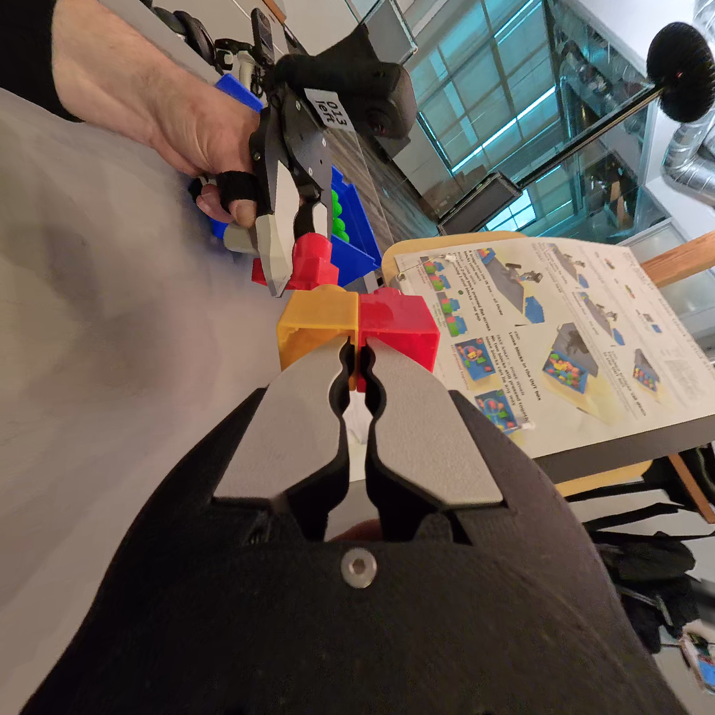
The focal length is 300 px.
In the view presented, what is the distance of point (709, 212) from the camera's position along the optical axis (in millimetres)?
2840

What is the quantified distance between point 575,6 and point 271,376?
4.614 m

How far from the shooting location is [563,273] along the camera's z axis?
41.0 cm

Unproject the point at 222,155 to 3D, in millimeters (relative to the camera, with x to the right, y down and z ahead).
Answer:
(-97, -144, 215)

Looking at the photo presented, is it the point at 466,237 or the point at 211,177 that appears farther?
the point at 466,237

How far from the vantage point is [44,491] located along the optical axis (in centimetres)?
19.3

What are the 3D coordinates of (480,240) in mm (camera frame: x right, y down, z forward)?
(174, -167, 425)

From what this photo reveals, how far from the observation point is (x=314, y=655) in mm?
41

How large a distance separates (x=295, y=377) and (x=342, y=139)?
4.768 meters

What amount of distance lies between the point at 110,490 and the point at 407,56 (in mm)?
2130

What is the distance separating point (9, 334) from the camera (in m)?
0.212

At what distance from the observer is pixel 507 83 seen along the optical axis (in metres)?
4.929

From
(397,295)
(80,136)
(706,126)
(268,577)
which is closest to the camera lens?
(268,577)

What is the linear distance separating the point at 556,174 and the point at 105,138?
6.067 metres

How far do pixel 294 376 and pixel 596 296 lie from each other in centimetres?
46.7

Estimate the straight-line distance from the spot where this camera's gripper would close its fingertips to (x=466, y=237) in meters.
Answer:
0.360

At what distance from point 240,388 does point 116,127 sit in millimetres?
242

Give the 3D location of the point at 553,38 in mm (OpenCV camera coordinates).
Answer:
(2847, -4617, 4348)

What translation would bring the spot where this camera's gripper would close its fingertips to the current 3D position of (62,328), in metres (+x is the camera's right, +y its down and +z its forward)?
(-0.233, -0.016, 0.091)

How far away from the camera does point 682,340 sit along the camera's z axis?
0.427 metres

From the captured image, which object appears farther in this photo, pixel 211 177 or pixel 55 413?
pixel 211 177

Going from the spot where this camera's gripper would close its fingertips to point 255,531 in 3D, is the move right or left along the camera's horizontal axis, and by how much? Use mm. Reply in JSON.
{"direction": "left", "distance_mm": 21}

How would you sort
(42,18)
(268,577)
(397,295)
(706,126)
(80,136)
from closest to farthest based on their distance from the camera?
(268,577)
(397,295)
(42,18)
(80,136)
(706,126)

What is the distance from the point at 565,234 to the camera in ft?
16.120

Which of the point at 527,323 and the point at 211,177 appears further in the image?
the point at 527,323

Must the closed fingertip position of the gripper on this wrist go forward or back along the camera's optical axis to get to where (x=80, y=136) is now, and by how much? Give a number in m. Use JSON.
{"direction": "forward", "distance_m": 0.171}

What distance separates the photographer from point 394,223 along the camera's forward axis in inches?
165.32
